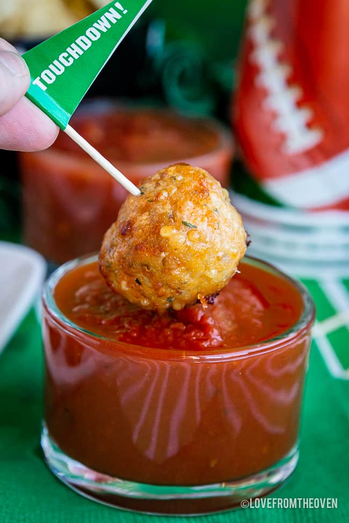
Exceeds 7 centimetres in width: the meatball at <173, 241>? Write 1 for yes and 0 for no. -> 0
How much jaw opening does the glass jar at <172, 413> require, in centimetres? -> Approximately 7 centimetres.
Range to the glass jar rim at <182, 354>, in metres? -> Approximately 0.26 metres.
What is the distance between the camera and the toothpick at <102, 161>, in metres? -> Approximately 0.26 metres.
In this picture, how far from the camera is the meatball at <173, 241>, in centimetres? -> Approximately 25 centimetres.
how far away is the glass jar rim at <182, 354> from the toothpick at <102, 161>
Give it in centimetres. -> Approximately 5 centimetres.
